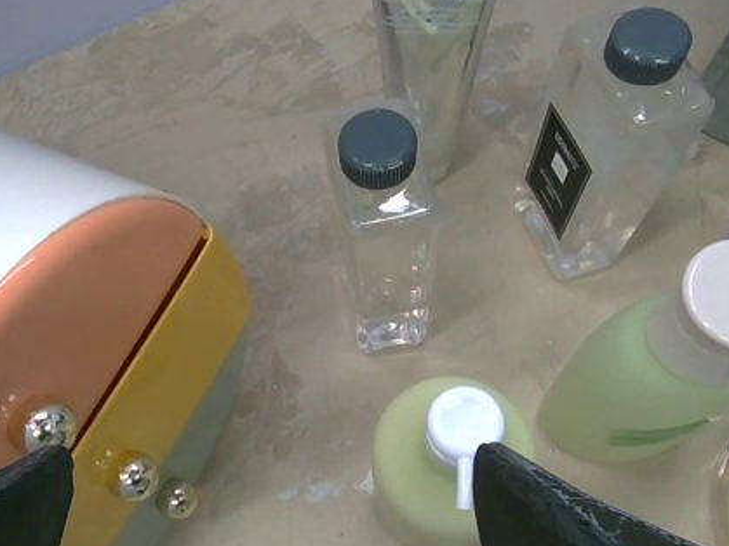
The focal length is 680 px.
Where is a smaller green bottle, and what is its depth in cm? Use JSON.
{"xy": [672, 362], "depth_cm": 28.7}
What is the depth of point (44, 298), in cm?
22.5
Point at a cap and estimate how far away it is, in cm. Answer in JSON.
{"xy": [649, 44], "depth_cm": 30.4}
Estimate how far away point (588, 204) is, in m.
0.374
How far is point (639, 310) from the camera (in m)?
0.305
